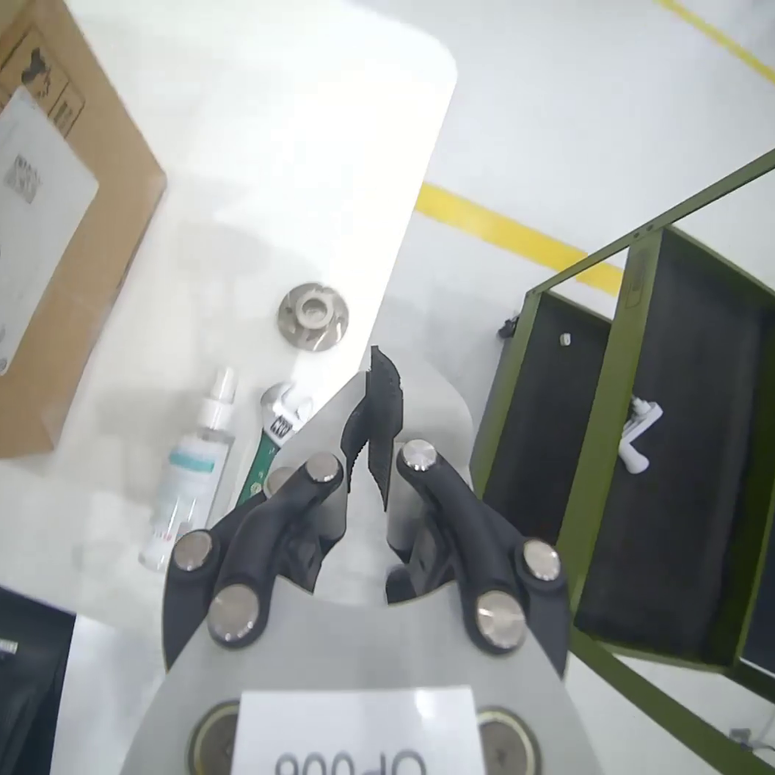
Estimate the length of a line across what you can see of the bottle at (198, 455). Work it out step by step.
Physical size ≈ 13.9 cm
Edges: (161, 570), (227, 367)
Size in the image = √((227 − 161)² + (570 − 367)²) = 213 px
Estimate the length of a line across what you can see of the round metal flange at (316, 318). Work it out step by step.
Physical size ≈ 5.6 cm
Edges: (279, 306), (346, 328)
Size in the image = √((346 − 279)² + (328 − 306)²) = 71 px
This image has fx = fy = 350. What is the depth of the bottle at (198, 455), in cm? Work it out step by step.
Distance from the camera = focal length × physical size / size in the image = 350 × 13.9 / 213 = 22.8 cm
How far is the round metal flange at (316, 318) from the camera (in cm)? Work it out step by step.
Distance from the camera = focal length × physical size / size in the image = 350 × 5.6 / 71 = 27.6 cm
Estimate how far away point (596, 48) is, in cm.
117.7
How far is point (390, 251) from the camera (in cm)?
30.6
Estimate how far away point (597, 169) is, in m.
1.108
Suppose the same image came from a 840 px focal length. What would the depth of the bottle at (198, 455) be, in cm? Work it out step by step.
Distance from the camera = focal length × physical size / size in the image = 840 × 13.9 / 213 = 54.8 cm
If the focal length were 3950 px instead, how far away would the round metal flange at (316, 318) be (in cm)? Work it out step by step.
Distance from the camera = focal length × physical size / size in the image = 3950 × 5.6 / 71 = 311.5 cm
